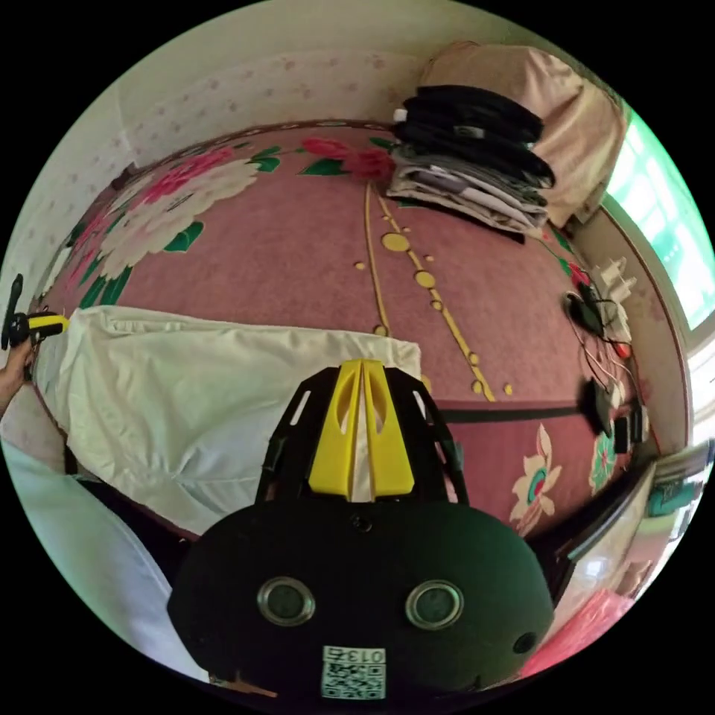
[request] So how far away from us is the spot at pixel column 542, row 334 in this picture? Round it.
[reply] 38 centimeters
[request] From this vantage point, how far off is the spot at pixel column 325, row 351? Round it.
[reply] 29 centimeters
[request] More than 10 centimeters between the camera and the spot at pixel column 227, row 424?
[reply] Yep
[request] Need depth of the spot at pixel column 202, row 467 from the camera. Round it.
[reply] 23 centimeters
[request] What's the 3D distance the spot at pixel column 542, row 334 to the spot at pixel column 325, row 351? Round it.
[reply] 49 centimeters
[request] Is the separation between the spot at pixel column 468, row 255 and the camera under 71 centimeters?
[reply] Yep
